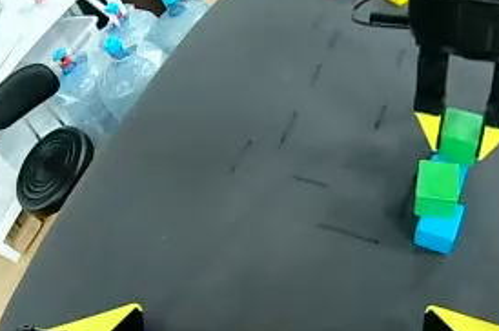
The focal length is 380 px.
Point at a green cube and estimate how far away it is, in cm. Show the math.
Location: (439, 177)
Endpoints: (435, 217), (440, 162)
Apparent size = sqrt((440 - 435)^2 + (217 - 162)^2) = 55 px
Physical size ≈ 3.8 cm
Distance from the camera = focal length * physical size / apparent size = 380 * 3.8 / 55 = 26.3 cm
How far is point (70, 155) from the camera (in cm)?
105.6
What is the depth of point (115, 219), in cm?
36.9
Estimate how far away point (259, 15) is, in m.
0.50
